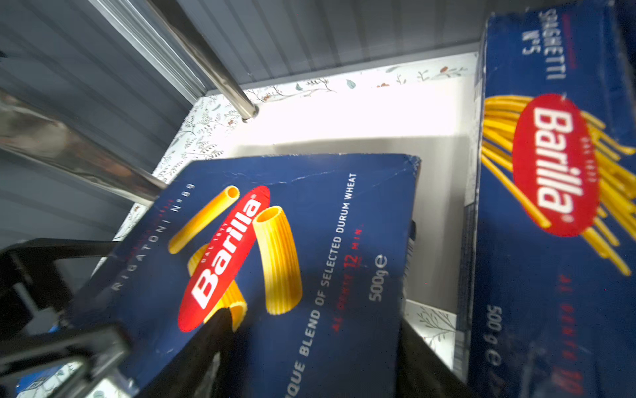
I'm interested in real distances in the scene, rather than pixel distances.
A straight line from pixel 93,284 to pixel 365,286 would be 18 cm long.
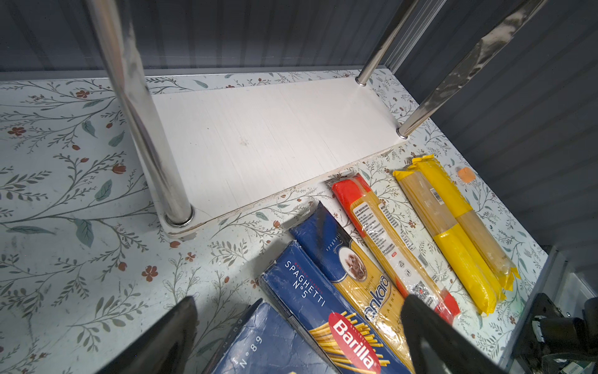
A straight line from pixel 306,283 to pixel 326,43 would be 60 cm long.
